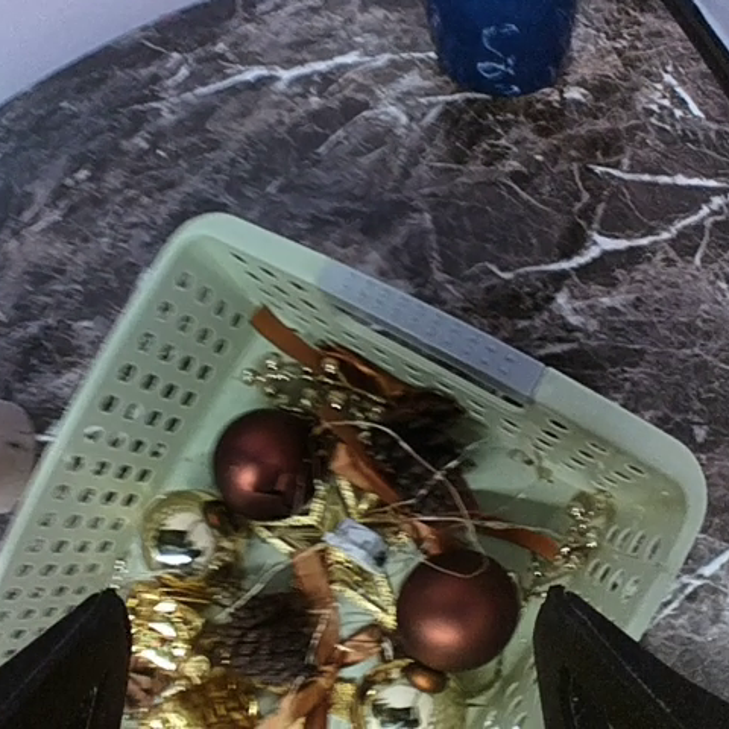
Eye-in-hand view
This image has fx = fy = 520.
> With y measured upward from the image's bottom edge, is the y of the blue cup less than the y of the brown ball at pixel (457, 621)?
no
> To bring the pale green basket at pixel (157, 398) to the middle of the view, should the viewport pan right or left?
left
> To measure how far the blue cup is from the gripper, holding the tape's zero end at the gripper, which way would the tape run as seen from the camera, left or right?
right
